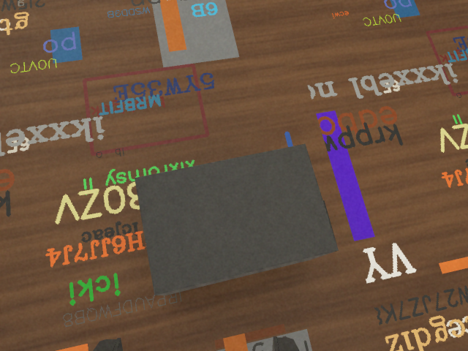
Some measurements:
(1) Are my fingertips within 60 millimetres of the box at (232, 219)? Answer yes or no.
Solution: No
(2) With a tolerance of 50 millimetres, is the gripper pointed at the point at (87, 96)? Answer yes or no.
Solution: No
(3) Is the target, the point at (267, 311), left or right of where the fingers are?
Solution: Looks like right.
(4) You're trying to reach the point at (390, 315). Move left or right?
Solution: Right.
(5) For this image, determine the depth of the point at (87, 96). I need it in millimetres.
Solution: Maybe 298 millimetres.
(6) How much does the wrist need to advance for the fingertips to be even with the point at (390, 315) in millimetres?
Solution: 103 millimetres or so.
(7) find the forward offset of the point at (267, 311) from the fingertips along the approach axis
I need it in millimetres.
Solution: That'd be 102 millimetres.
